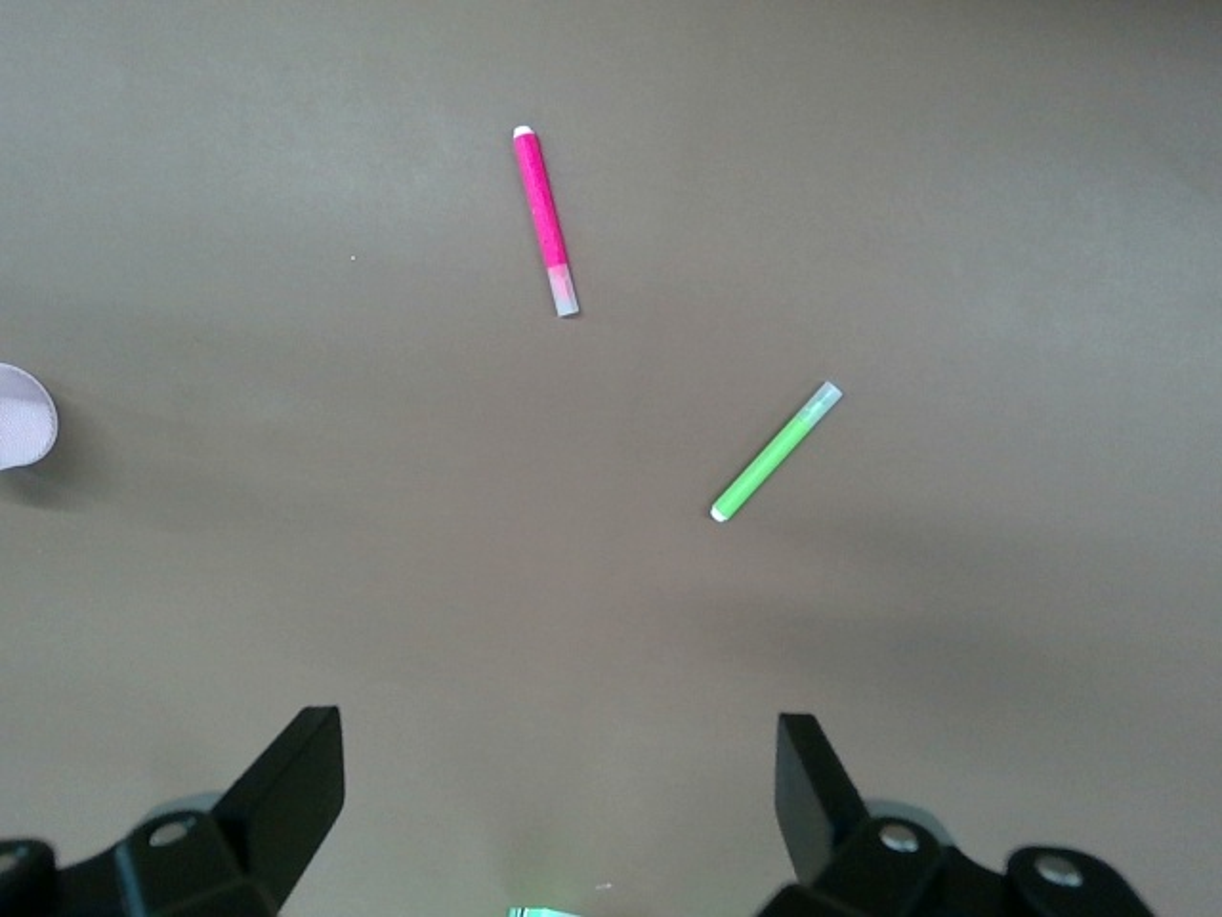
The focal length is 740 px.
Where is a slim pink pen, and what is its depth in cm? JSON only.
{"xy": [543, 218], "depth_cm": 52.5}
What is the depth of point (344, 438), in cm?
57.6
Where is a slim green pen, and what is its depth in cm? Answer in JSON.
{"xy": [776, 451], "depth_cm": 54.8}
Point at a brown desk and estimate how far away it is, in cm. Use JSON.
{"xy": [917, 190], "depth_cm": 51.5}
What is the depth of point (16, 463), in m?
0.563
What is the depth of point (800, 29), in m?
0.496
